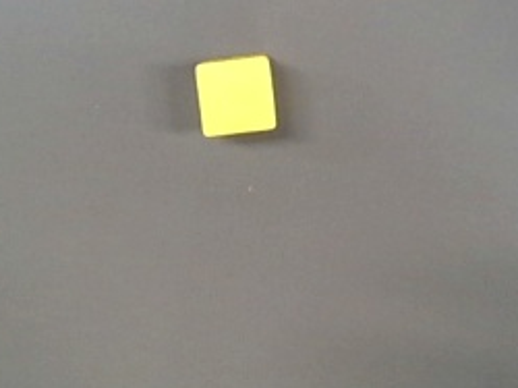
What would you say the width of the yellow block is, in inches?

1.9

